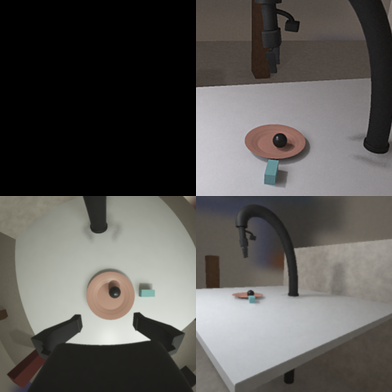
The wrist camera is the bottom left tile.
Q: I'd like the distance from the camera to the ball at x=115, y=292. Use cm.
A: It's 33.4 cm away.
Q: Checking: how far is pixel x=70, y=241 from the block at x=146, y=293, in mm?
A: About 450 mm apart.
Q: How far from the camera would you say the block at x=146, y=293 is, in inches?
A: Estimated at 13.4 in.
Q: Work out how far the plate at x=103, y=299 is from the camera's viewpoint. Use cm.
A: About 39.0 cm from the camera.
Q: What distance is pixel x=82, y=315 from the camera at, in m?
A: 0.408 m.
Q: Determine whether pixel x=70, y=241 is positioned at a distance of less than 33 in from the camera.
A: Yes
